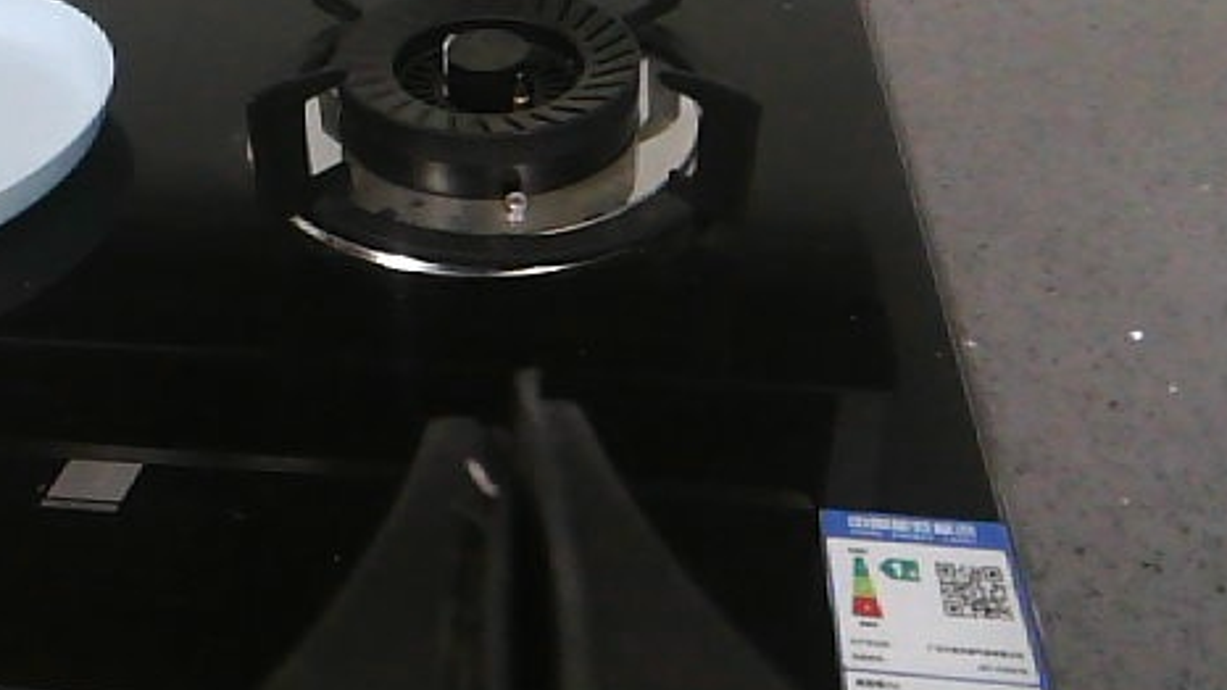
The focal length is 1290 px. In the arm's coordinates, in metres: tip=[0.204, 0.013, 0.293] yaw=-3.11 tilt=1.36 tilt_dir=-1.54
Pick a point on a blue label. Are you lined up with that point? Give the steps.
Blue label: at (933, 599)
Going straight down, the gripper lands: below the image
Offset right in the image ≈ 0.096 m
Offset up in the image ≈ 0.125 m
Image right, in the arm's axes = (cos(yaw), sin(yaw)) = (cos(-3.11), sin(-3.11)) = (-1.000, -0.032)
Image up, in the arm's axes = (-sin(yaw), cos(yaw)) = (0.032, -1.000)
Move = offset right × image right + offset up × image up = 0.096 × (-1.000, -0.032) + 0.125 × (0.032, -1.000) = (-0.092, -0.128) m
New position = tip + move = (0.204, 0.013) + (-0.092, -0.128) = (0.112, -0.115) m
Distance to move = √((-0.092)² + (-0.128)²) = 0.158 m
Lined up (within 0.02 m)? 0.158 ≥ 0.02, so no
